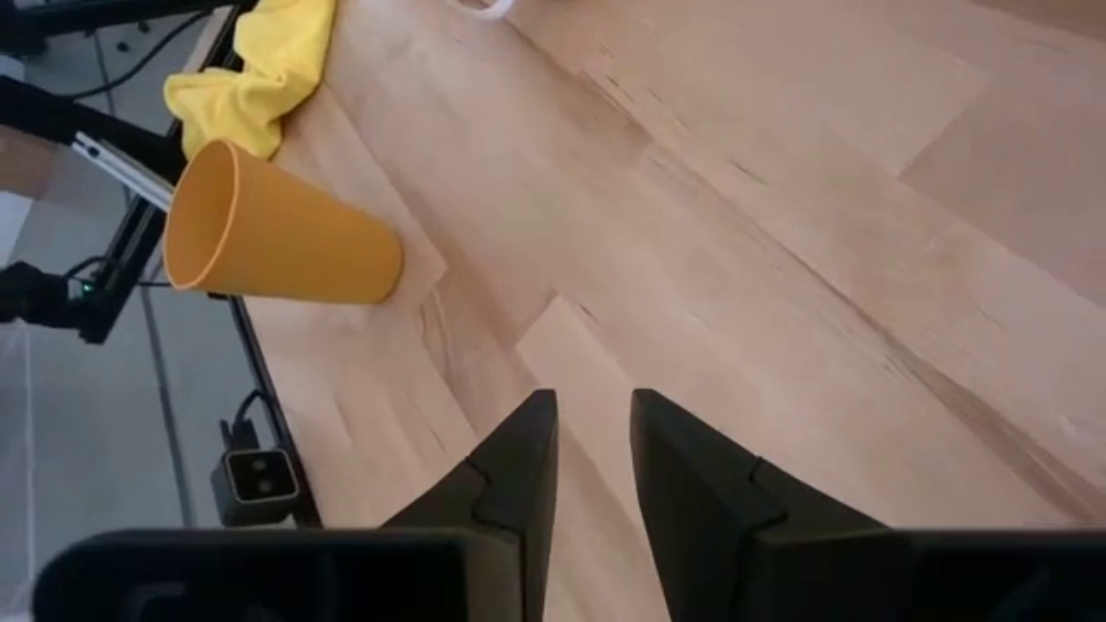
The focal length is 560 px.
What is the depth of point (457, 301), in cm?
35.3
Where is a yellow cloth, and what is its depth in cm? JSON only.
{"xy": [228, 104], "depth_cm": 50.9}
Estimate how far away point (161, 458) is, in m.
2.49
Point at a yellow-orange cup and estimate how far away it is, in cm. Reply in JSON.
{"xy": [266, 239], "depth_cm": 30.0}
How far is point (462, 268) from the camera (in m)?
0.35
